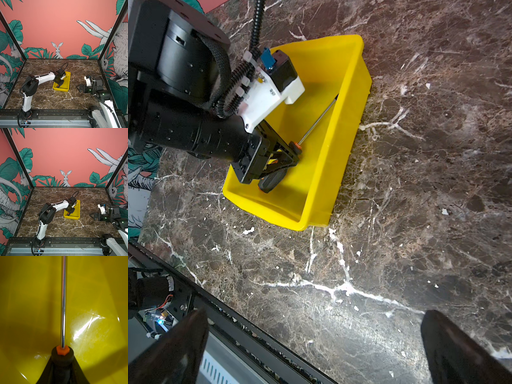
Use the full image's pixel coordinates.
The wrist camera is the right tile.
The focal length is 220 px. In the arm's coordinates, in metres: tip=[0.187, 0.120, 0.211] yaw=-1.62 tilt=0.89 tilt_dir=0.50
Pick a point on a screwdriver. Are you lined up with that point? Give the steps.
Screwdriver: pixel (316, 123)
Going straight down, the gripper lands at: (400, 281)
Error right in the picture ≈ -0.109 m
Error up in the picture ≈ 0.232 m
Picture right, in the arm's axes = (cos(yaw), sin(yaw)) = (cos(-1.62), sin(-1.62)) = (-0.049, -0.999)
Picture up, in the arm's axes = (-sin(yaw), cos(yaw)) = (0.999, -0.049)
Move = error right × picture right + error up × picture up = -0.109 × (-0.049, -0.999) + 0.232 × (0.999, -0.049) = (0.237, 0.098) m
Goal = tip + move = (0.187, 0.120) + (0.237, 0.098) = (0.424, 0.218) m
Length of the move = √(0.237² + 0.098²) = 0.256 m
Lined up (within 0.02 m)? 0.256 ≥ 0.02, so no
